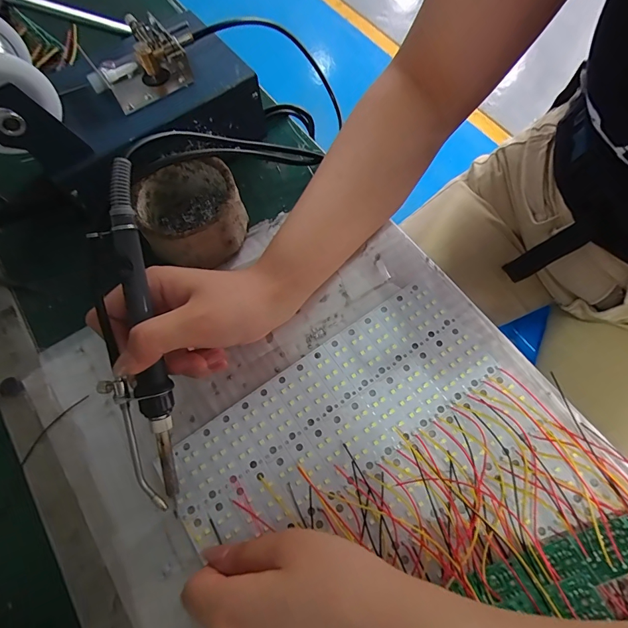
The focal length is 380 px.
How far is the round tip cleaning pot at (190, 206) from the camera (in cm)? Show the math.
Edge pixels: (136, 213), (247, 213)
Physical size ≈ 9.2 cm
Apparent size = 247 − 136 = 111 px
Distance from the camera = focal length × physical size / apparent size = 380 × 9.2 / 111 = 31.5 cm
